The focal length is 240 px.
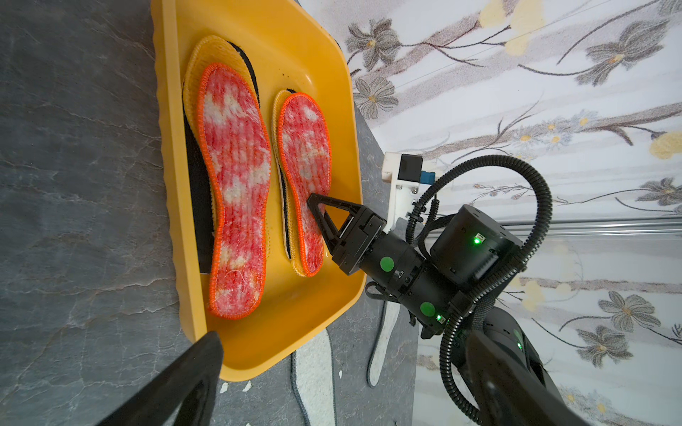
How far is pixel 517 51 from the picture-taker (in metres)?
0.428

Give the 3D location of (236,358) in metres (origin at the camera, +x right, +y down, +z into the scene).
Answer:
(-0.096, 0.120, 0.207)

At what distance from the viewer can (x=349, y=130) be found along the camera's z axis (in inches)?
13.94

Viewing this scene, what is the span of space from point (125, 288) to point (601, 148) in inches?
34.38

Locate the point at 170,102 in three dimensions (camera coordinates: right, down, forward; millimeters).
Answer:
(-120, -69, 161)

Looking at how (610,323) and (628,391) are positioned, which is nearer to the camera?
(628,391)

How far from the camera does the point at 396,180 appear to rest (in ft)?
0.850

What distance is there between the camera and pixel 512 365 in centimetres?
7.4

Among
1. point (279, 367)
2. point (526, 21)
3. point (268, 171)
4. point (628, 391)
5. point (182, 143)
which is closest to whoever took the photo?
point (182, 143)

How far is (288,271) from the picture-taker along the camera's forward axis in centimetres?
31.9

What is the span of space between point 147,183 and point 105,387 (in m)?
0.147

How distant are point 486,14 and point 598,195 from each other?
2.007 ft

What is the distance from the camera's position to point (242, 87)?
24.8cm

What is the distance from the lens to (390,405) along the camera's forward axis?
0.574 metres

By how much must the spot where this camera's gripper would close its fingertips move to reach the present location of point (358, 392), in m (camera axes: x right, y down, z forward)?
(0.023, 0.275, 0.360)

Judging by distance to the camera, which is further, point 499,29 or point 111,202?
point 499,29

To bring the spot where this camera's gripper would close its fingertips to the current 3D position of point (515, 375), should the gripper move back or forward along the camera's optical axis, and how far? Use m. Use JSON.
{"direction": "back", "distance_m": 0.025}

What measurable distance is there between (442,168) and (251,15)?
59.1 cm

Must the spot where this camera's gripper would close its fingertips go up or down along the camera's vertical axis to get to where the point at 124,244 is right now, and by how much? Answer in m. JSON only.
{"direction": "up", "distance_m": 0.025}

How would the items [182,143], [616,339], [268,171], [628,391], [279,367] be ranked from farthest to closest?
1. [616,339]
2. [628,391]
3. [279,367]
4. [268,171]
5. [182,143]

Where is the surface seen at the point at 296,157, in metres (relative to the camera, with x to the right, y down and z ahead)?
(-0.064, -0.063, 0.300)

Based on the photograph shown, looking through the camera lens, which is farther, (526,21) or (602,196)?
(602,196)

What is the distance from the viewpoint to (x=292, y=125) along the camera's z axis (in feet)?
0.982

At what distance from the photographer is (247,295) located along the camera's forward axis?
0.240m

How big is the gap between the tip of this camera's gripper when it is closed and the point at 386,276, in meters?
0.156

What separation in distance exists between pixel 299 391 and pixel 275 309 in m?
0.127

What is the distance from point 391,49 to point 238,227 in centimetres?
42.1
